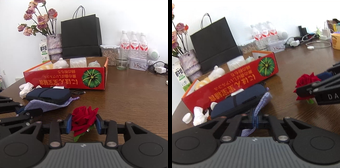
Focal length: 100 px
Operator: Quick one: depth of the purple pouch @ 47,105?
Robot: 0.184 meters
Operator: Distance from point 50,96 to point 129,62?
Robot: 0.463 meters
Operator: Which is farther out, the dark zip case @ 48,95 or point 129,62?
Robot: Point 129,62
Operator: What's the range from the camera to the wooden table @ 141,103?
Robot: 0.222 meters
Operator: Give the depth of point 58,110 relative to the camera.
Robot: 0.233 meters
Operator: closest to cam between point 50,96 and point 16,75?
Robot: Point 50,96
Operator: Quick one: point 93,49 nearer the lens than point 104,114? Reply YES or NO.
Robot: NO
